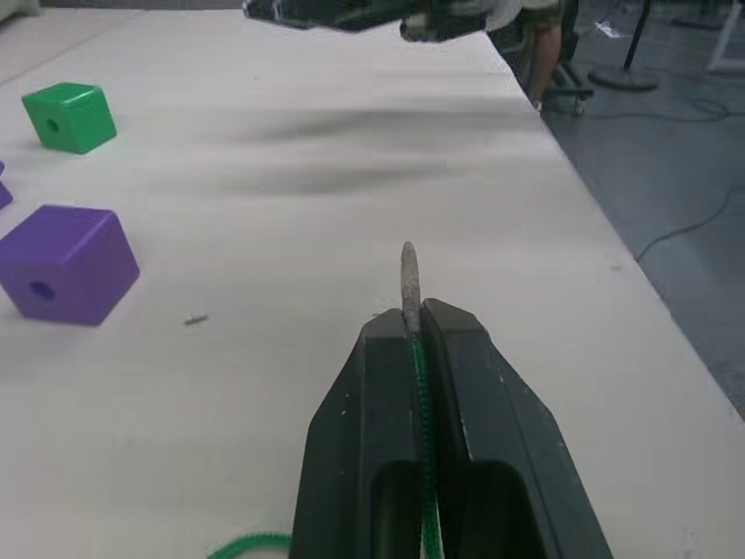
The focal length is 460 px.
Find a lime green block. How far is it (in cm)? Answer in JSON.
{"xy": [68, 113], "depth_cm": 24.0}
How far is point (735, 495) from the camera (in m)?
0.11
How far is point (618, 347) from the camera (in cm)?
14.8
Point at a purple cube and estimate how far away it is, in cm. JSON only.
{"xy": [68, 267], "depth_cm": 14.2}
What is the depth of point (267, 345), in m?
0.15
